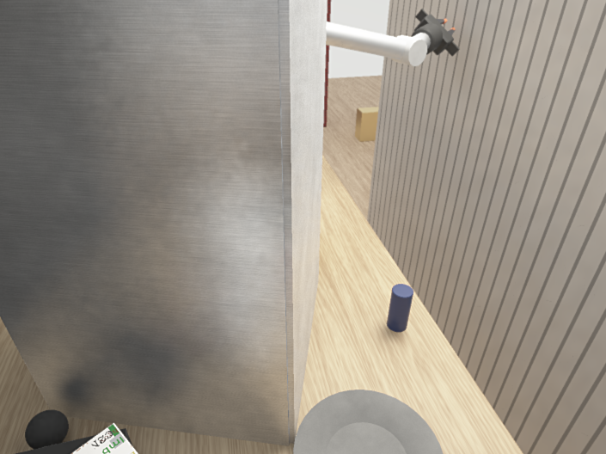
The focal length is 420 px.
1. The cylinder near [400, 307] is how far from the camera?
around 559 millimetres
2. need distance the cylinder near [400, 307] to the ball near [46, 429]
around 425 millimetres
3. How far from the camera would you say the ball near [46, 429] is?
around 421 millimetres
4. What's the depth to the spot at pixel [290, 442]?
around 447 millimetres
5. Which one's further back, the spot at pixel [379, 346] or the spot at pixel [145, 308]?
the spot at pixel [379, 346]
